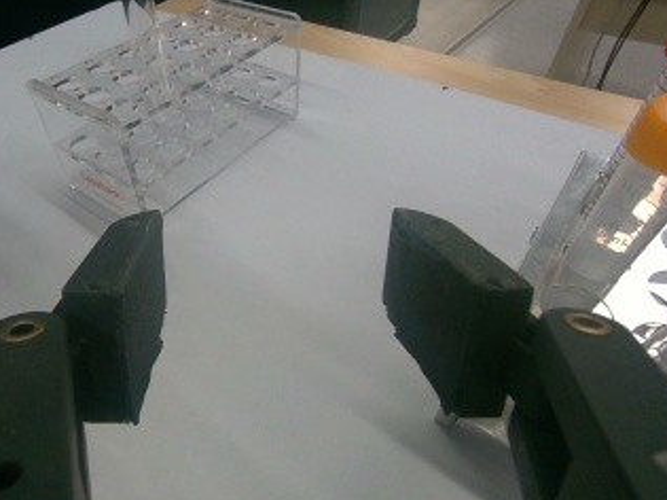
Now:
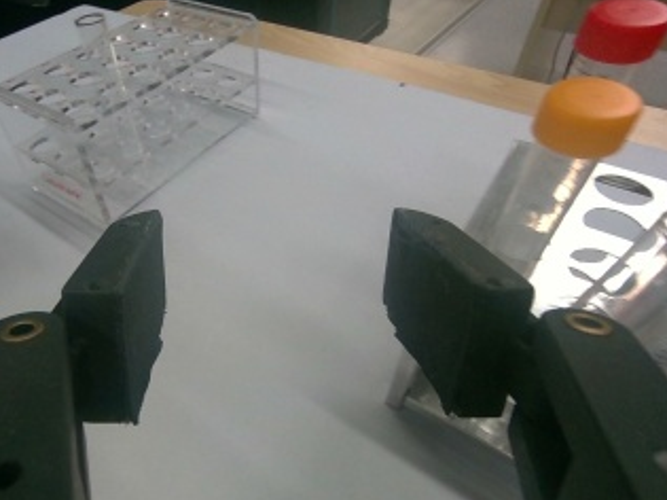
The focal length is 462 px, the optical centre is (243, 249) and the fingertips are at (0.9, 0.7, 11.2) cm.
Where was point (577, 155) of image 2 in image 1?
out of view
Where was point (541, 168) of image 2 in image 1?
[622, 184]
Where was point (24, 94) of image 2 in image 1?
[68, 91]
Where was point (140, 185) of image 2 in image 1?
[180, 185]
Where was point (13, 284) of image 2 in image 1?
[51, 282]
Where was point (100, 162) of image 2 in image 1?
[140, 161]
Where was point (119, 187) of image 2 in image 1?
[159, 187]
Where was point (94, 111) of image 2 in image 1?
[137, 110]
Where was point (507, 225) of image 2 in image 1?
[582, 243]
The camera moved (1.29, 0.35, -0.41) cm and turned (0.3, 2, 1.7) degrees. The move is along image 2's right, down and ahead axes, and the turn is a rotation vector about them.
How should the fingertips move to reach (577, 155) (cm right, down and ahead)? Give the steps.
Same point in image 1: out of view, so can't triangulate
Depth by eye ~ 11.3 cm
Right of the camera = (x - centre x) * depth / focal length = (577 - 243) * 11.3 / 462 = 8.2 cm
Down from the camera = (y - centre y) * depth / focal length = (155 - 249) * 11.3 / 462 = -2.3 cm
From the fingertips = (right, down, depth) - fingertips = (8.2, -2.3, 11.3) - (0.9, 0.7, 11.2) = (7.3, -3.0, 0.1) cm
Between the fingers? no
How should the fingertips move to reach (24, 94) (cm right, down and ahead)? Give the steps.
Same point in image 1: (68, 91)
Lens distortion: small
With the camera's turn undone = (68, 91) rotated by (-0.3, -2, -1.7) degrees = (45, 97)
Parallax in x = 45 - 24 = 21 px
Pixels from centre = 45 - 243 = -198 px
Depth = (focal length * move right - pixels from centre * move ahead) / parallax = (462 * 1.29 - (-198) * (-0.41)) / 21 = (595.98 - 81.18) / 21 = 514.8 / 21 = 24.5 cm
Right of the camera = (x - centre x) * depth / focal length = (24 - 243) * 24.5 / 462 = -11.6 cm
Down from the camera = (y - centre y) * depth / focal length = (94 - 249) * 24.5 / 462 = -8.2 cm
From the fingertips = (right, down, depth) - fingertips = (-11.6, -8.2, 24.5) - (0.9, 0.7, 11.2) = (-12.5, -8.9, 13.3) cm
Between the fingers? no
